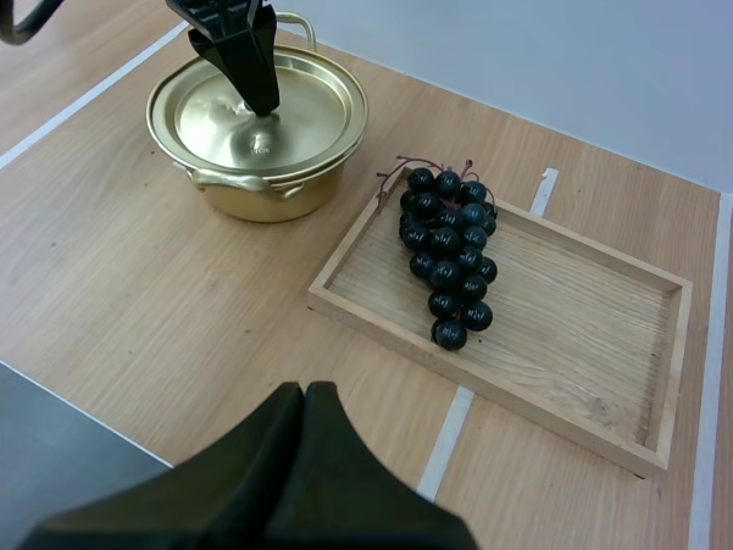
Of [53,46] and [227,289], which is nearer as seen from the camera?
[227,289]

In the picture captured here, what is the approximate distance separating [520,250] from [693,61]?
213 mm

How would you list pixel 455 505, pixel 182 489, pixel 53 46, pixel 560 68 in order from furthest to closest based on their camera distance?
pixel 53 46 > pixel 560 68 > pixel 455 505 > pixel 182 489

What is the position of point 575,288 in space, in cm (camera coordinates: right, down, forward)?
(16.7, 1.1, 38.0)

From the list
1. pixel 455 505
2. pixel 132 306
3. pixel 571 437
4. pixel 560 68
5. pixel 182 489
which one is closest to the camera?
pixel 182 489

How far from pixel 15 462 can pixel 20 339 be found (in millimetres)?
87

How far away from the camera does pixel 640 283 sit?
0.387 m

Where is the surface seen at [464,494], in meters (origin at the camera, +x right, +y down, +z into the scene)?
(0.062, 0.139, 0.299)

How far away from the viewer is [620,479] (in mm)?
312

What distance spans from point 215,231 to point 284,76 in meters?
0.145

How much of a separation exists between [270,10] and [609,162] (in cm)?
35.8

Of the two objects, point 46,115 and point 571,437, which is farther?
point 46,115

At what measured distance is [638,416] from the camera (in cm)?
32.7

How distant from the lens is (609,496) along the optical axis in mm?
305

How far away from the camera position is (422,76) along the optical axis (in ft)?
1.708

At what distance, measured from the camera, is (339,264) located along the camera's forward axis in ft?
1.181

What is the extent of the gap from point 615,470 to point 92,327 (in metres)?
0.378

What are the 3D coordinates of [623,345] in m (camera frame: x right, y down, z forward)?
(0.193, 0.053, 0.355)

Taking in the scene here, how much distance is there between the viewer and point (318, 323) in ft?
1.164

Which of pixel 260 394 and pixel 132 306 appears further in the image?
pixel 132 306

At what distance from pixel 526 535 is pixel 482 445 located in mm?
57

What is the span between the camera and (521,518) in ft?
0.965

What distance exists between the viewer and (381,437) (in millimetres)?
314
